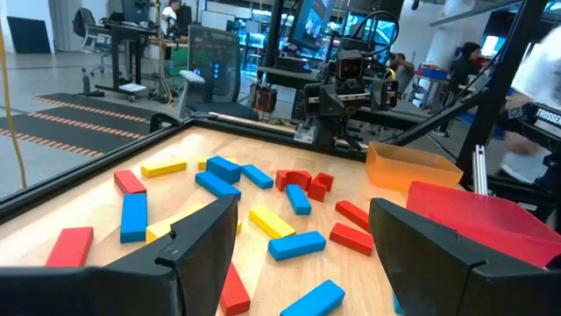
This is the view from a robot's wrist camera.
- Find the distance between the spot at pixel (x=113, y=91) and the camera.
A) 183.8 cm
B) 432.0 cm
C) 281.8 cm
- B
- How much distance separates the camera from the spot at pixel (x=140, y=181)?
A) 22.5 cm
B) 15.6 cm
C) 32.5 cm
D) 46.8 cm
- D
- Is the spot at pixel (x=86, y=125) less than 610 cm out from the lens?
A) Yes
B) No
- A
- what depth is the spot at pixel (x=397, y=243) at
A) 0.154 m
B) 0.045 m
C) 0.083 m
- C
